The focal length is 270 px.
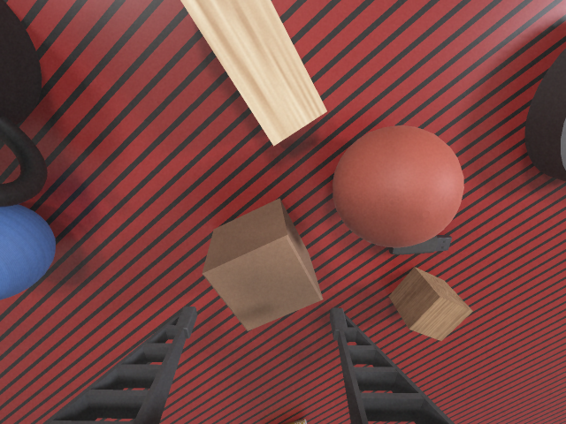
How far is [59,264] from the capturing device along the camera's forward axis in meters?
0.193

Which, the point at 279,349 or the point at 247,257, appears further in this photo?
the point at 279,349

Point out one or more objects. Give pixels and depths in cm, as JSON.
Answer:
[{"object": "plug", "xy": [424, 247], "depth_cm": 20.7}, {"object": "ball", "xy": [398, 186], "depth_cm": 12.2}, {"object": "cube", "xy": [261, 266], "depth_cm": 14.7}, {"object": "block", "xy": [259, 62], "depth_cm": 12.4}]

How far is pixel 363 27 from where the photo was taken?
5.81 inches

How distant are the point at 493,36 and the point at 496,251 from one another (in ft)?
0.524

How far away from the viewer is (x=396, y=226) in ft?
0.423

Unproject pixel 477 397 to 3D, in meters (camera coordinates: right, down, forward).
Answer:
(0.227, 0.217, 0.321)

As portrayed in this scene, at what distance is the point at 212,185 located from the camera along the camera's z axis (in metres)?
0.178

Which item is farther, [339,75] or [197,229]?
[197,229]

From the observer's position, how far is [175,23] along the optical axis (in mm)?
139

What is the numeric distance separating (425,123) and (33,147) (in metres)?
0.221

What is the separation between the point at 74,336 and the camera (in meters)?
0.223

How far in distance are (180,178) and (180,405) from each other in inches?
9.47

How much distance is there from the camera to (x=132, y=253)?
19.5 centimetres

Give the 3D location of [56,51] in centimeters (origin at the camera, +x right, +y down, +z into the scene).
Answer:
(-11.5, -8.2, 14.0)

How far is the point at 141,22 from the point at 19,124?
0.295 ft

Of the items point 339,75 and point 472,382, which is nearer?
point 339,75

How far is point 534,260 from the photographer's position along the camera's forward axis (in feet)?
0.768
